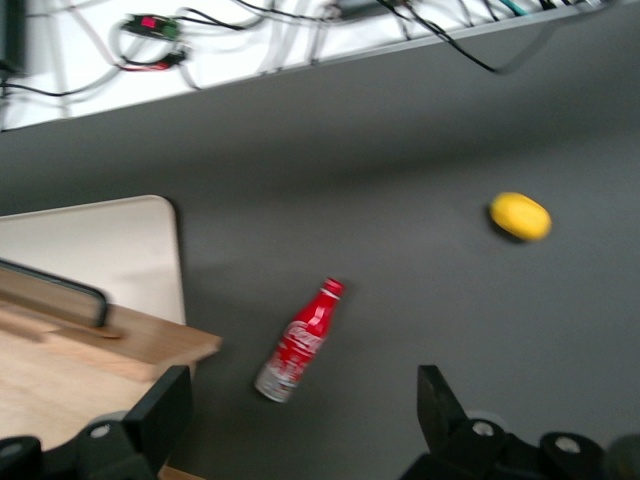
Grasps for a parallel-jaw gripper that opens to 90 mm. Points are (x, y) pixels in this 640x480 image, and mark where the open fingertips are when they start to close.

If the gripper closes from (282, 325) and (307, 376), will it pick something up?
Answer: Yes

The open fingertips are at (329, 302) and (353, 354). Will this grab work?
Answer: No

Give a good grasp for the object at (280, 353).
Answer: [[283, 322], [325, 348]]

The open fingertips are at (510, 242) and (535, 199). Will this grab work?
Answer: Yes

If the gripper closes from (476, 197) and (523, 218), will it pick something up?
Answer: No

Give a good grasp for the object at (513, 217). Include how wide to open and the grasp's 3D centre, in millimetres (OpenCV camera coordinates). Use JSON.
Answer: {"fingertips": [[503, 238], [528, 195]], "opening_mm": 73, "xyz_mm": [282, -34, 564]}

